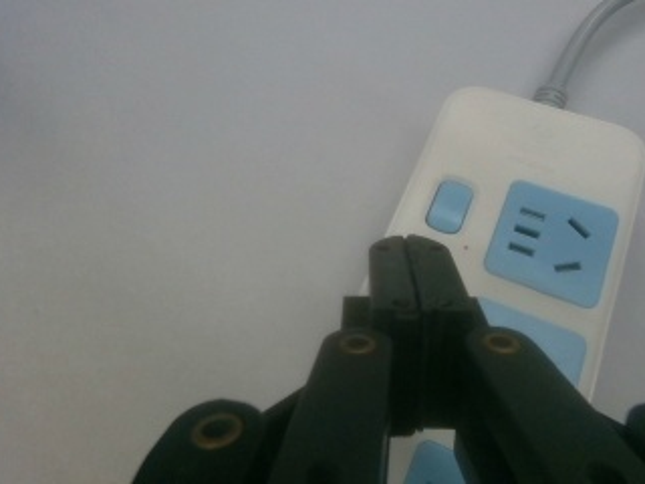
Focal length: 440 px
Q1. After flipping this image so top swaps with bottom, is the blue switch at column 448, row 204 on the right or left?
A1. right

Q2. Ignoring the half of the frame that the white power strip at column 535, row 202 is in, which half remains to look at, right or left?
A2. left

